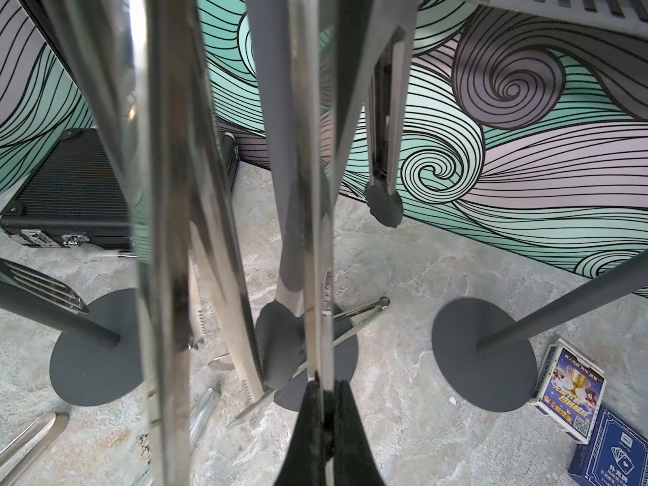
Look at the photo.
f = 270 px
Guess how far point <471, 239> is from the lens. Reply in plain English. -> Depth: 48.0 cm.
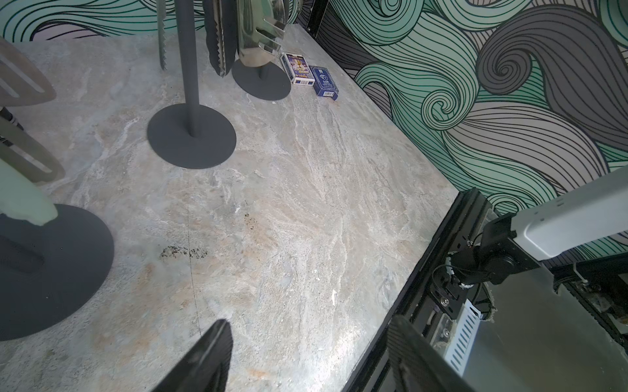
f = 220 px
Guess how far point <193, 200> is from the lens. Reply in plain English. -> Depth: 34.4 cm.
